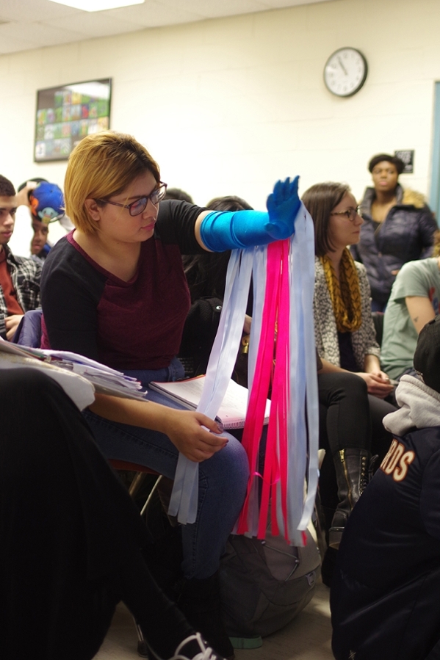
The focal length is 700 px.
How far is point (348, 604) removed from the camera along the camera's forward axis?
1460 millimetres

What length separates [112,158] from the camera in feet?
5.04

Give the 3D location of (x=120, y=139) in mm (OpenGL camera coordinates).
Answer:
(-222, 425, -1559)

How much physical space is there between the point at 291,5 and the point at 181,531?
469cm

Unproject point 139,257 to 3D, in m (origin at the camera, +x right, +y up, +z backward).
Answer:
(-0.19, 0.17, -1.67)

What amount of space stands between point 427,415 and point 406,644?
17.3 inches

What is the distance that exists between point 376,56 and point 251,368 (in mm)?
3963

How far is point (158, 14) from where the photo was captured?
5.64 m

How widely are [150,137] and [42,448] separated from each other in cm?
542

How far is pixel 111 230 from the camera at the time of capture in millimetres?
1579

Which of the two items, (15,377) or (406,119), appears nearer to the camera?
(15,377)

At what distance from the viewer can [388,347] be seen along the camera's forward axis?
2.68 m

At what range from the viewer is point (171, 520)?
1599 millimetres

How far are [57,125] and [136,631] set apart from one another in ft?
19.4

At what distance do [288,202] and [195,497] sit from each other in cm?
64

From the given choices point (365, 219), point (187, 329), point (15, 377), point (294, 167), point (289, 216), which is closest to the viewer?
point (15, 377)

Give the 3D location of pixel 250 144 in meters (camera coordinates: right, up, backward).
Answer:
(0.24, 1.47, -5.55)

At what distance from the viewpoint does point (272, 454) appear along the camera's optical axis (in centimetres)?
155

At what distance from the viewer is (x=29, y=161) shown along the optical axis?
7016 millimetres

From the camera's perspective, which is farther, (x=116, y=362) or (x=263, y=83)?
(x=263, y=83)

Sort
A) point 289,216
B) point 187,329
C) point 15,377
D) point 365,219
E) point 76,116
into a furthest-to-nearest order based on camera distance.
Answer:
point 76,116, point 365,219, point 187,329, point 289,216, point 15,377

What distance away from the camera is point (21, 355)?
1.16 metres

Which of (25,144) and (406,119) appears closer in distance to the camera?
(406,119)
